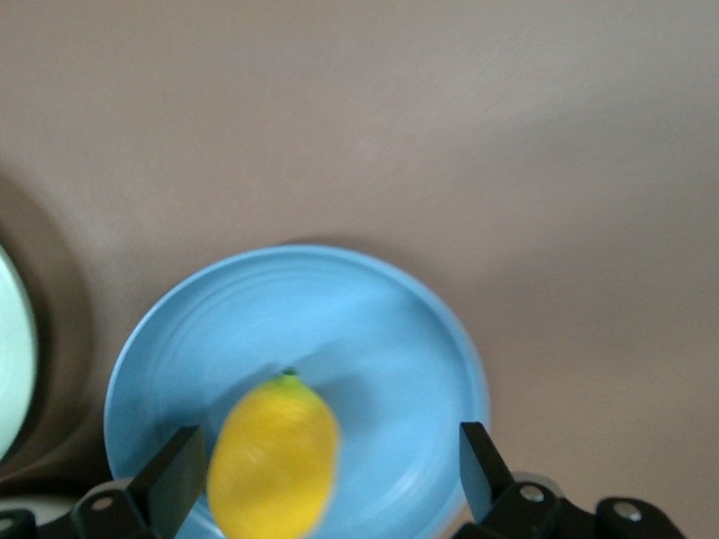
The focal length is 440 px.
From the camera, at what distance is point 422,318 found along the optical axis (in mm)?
235

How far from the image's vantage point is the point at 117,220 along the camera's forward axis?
0.22 meters

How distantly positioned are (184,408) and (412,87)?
0.683 feet

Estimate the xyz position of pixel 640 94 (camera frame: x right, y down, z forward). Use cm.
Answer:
(14.7, -9.3, 22.7)

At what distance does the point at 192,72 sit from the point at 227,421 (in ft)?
0.57

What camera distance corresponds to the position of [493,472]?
0.12 metres

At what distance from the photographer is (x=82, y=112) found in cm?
20.9

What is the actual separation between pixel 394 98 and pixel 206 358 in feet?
0.55

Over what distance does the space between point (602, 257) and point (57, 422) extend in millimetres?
316

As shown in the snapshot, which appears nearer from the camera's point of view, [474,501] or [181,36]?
[474,501]

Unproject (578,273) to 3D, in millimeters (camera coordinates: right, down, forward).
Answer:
(121, 1, 243)

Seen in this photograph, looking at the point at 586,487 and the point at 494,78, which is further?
the point at 586,487

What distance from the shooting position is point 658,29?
22.2 centimetres

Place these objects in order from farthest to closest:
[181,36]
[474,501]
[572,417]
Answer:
[572,417] → [181,36] → [474,501]

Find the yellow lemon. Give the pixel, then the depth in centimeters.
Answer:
(273, 455), 19.9 centimeters

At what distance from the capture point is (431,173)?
0.23m

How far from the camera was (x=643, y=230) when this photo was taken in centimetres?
24.1

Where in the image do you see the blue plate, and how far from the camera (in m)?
[370,325], 0.233 m

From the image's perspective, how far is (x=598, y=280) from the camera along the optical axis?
244 mm
